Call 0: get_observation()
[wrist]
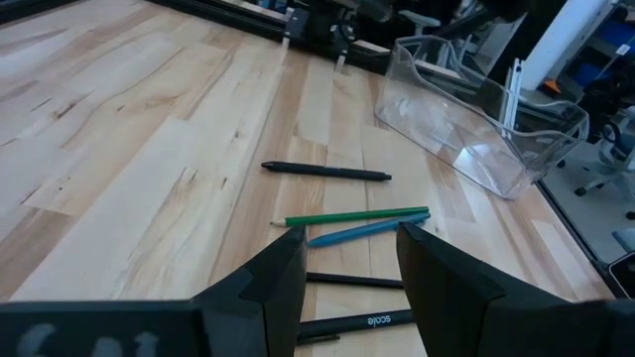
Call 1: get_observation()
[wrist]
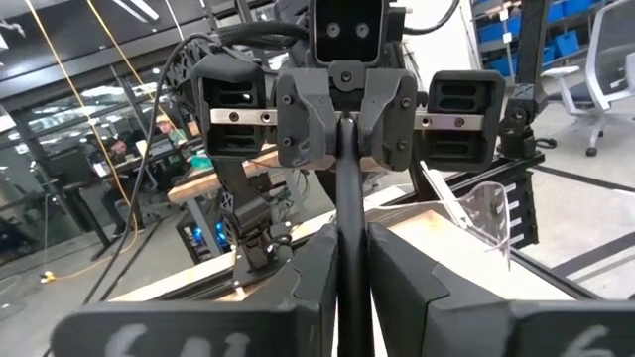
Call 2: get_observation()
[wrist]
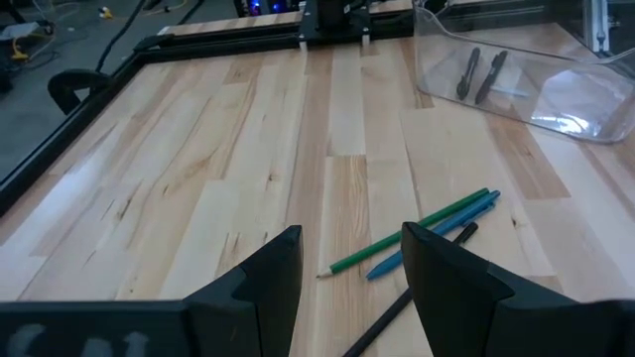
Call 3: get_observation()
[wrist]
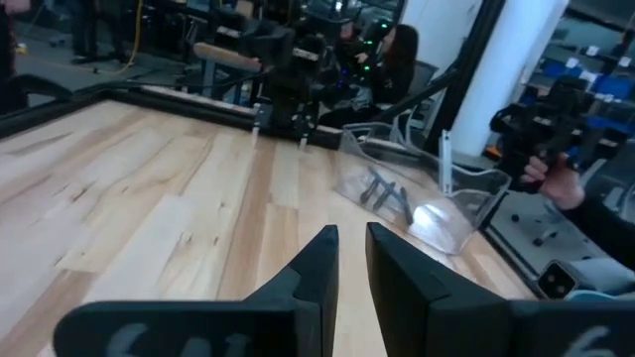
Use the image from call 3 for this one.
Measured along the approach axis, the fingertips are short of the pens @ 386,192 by 15.0 inches.
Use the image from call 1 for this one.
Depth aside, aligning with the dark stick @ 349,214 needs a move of 0.0 inches to the left and 0.3 inches up.
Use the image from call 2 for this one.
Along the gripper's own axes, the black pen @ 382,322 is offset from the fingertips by 1.3 inches to the right, 4.5 inches down and 3.2 inches forward.
